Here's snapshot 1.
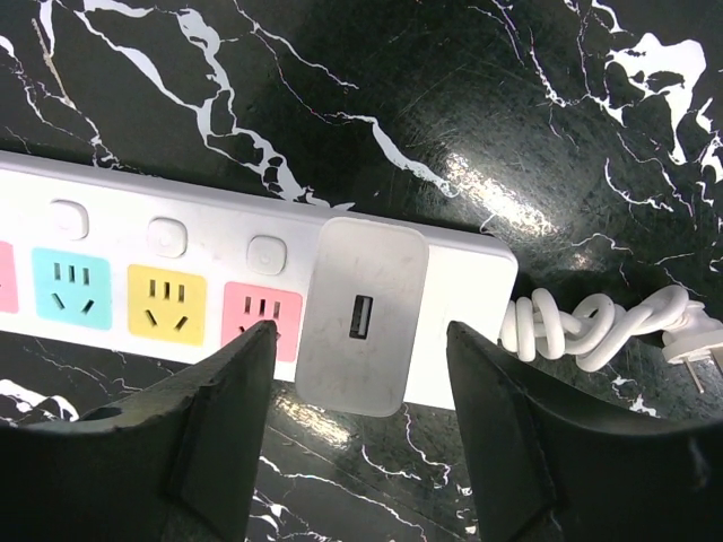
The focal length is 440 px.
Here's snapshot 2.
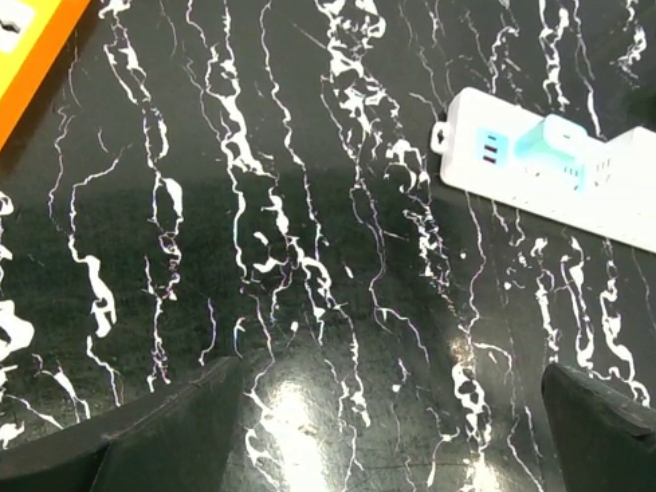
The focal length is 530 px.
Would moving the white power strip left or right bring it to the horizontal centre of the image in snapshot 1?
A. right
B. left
A
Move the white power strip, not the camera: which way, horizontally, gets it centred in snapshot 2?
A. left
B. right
A
